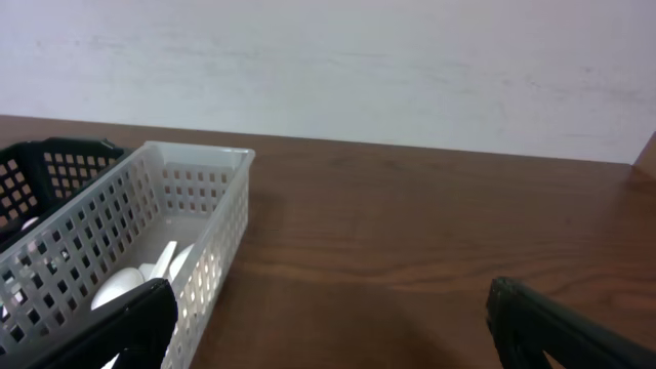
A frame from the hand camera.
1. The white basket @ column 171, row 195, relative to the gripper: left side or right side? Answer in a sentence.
The answer is left.
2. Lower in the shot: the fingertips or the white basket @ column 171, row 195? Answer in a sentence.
In the shot, the fingertips appear lower than the white basket @ column 171, row 195.
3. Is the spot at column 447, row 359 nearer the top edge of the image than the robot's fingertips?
No.
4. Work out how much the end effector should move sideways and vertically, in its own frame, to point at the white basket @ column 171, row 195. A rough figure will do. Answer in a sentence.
You'd move 18 cm to the left and 10 cm down.
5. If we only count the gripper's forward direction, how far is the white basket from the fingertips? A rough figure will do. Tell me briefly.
Still 27 cm.
